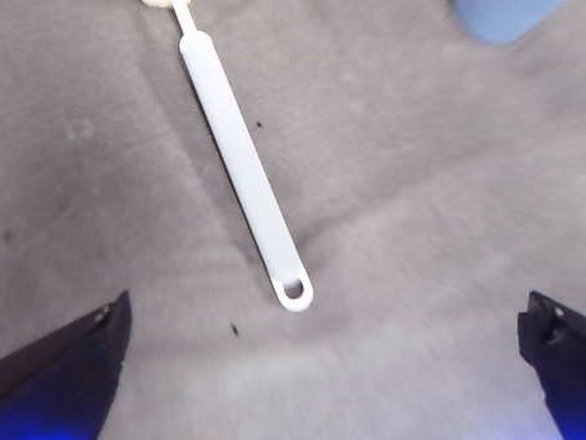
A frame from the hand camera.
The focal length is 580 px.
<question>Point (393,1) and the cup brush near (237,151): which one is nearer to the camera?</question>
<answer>the cup brush near (237,151)</answer>
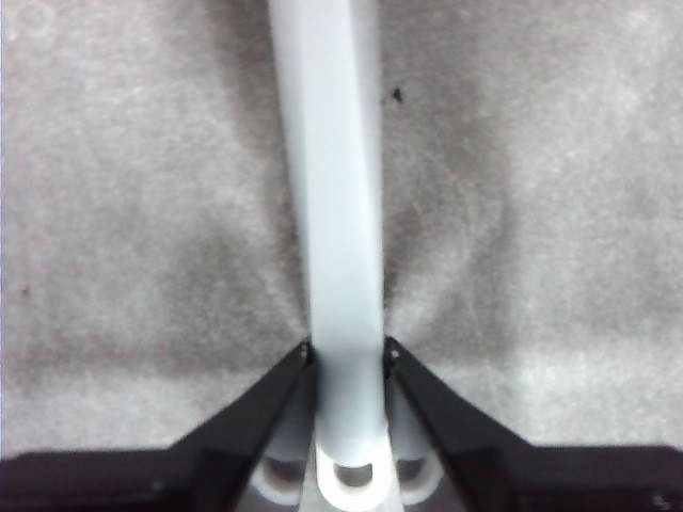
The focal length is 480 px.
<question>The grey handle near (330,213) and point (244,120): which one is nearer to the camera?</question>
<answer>the grey handle near (330,213)</answer>
